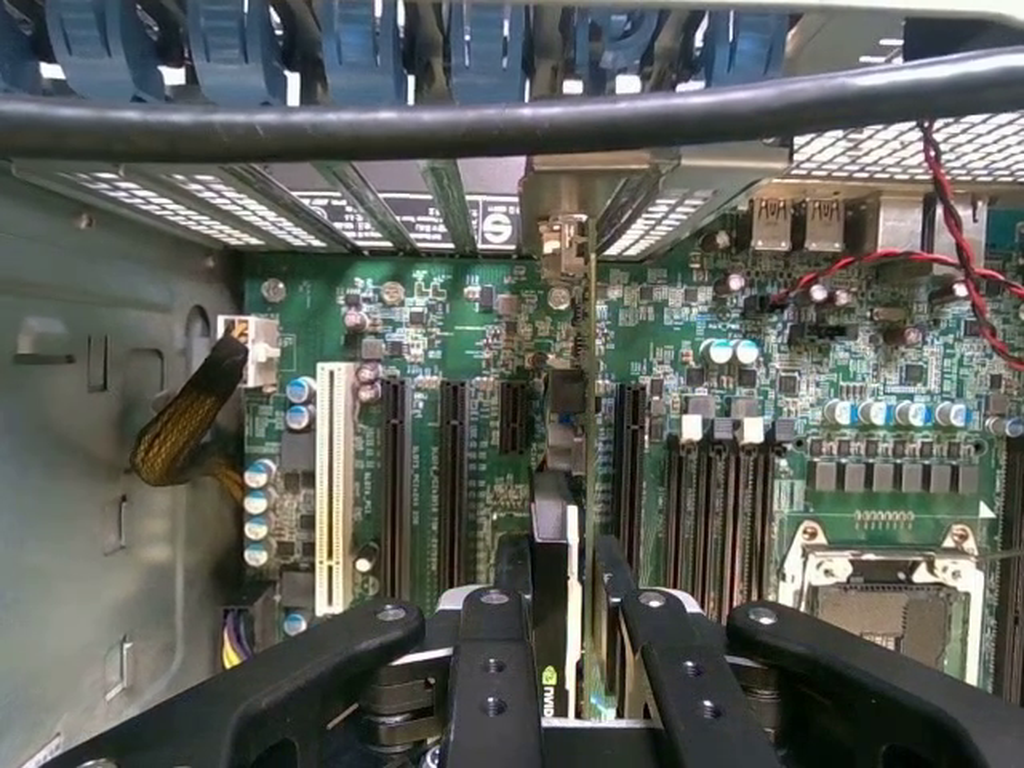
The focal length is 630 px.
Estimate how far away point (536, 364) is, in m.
0.223
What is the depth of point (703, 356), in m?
0.222
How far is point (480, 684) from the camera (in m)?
0.083
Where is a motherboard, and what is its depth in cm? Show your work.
Position in the image: (802, 452)
Endpoints: (246, 403), (1012, 459)
Span in pixels = sqrt((1012 - 246)^2 + (459 - 403)^2) = 768 px
Real span: about 27.7 cm
Distance = focal length * real span / span in pixels = 630 * 27.7 / 768 = 22.7 cm
